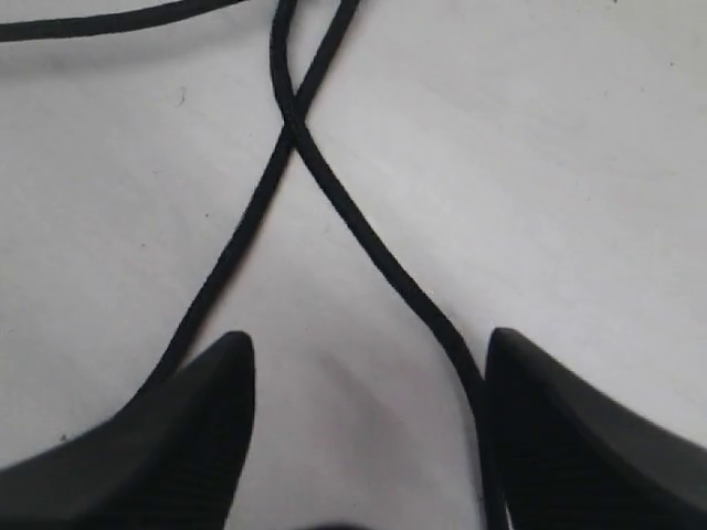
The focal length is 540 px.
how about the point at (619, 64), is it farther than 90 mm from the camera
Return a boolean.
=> True
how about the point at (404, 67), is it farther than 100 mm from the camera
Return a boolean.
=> True
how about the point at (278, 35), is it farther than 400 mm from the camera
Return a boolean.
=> False
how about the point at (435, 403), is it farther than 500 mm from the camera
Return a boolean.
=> False
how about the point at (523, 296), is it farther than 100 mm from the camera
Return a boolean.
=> True
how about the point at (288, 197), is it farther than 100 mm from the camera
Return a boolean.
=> True
